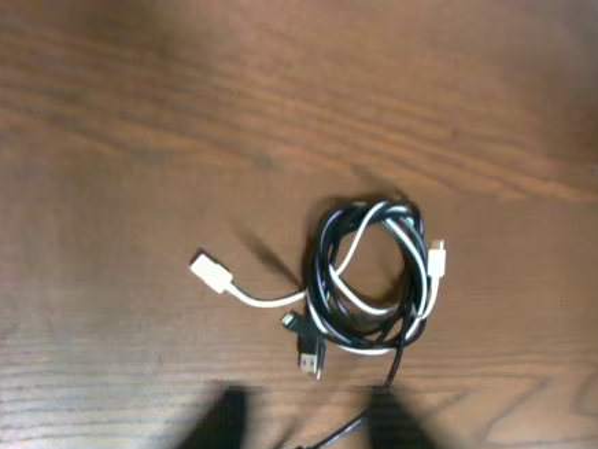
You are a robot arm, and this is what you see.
Imagine looking back at the camera from the far side of the scene. Would the small white plug near x=216, y=275 be on your right or left compared to the black USB plug near x=310, y=342?
A. left
B. right
-> B
Which arrow key, left or right, moves a cursor on this image from the black USB plug near x=310, y=342 toward the small white plug near x=216, y=275?
A. left
B. right
-> A
